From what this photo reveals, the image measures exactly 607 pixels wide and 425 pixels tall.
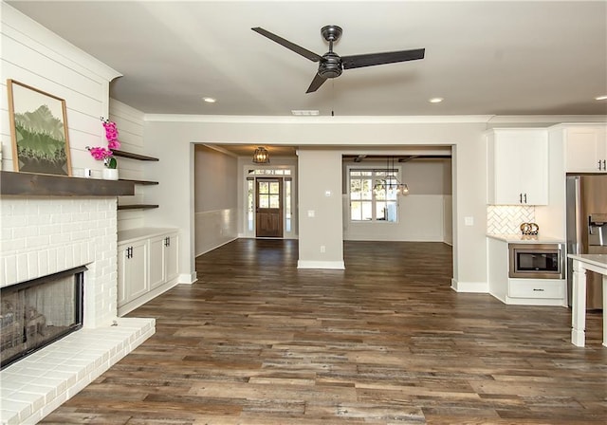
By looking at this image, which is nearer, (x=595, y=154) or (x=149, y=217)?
(x=595, y=154)

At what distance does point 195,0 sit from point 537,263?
15.9 feet

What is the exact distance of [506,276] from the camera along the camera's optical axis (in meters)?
4.27

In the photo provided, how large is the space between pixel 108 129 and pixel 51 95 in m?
0.61

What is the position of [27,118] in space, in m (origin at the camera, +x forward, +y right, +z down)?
(2.39, -2.09, -0.71)

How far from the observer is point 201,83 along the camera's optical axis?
11.7 ft

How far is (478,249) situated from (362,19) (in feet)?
13.1

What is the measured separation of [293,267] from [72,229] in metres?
4.22

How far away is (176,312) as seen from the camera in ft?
12.7

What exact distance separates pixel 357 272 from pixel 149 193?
397cm

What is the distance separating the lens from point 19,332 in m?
2.39

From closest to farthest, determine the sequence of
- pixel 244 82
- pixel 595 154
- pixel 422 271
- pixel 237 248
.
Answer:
pixel 244 82, pixel 595 154, pixel 422 271, pixel 237 248

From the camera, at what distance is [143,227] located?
5.12 m

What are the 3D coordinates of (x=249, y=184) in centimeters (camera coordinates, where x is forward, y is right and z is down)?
(1097, -187, -97)

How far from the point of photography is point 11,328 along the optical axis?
91.5 inches

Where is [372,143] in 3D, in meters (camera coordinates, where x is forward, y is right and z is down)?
(4.94, 1.08, -1.08)

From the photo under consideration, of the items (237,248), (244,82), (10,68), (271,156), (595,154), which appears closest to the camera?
(10,68)

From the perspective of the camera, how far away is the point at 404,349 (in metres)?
2.94

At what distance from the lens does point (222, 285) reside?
5.15 meters

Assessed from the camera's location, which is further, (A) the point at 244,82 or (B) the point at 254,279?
(B) the point at 254,279

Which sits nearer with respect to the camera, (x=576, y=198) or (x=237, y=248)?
(x=576, y=198)

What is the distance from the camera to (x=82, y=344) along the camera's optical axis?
2.66 metres

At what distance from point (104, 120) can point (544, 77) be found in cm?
460
